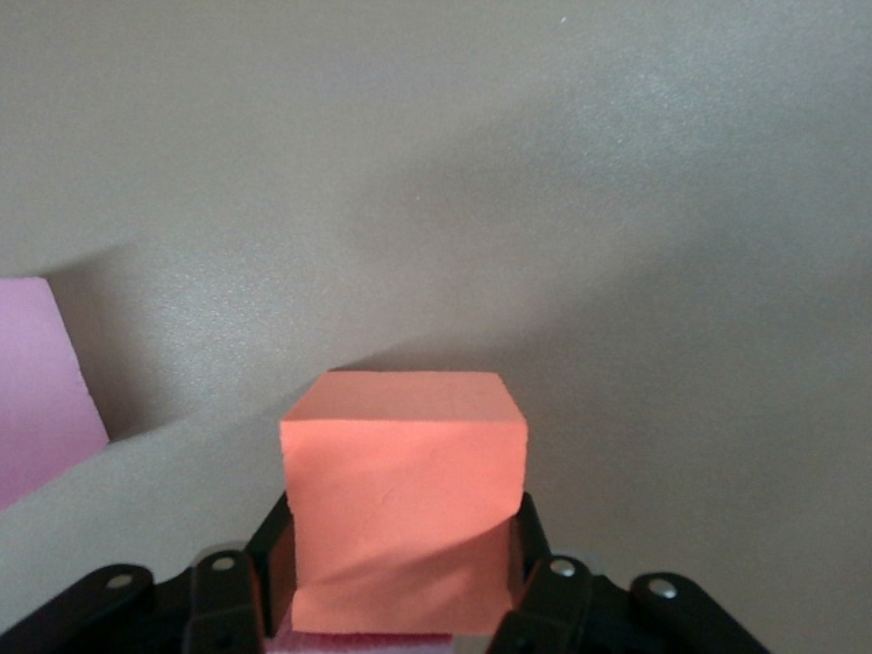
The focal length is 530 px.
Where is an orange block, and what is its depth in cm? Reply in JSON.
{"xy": [403, 462], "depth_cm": 13.6}
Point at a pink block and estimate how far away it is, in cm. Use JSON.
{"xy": [52, 428], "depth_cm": 16.8}
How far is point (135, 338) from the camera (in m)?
0.19
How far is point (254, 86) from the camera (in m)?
0.18
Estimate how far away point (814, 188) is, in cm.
18.6
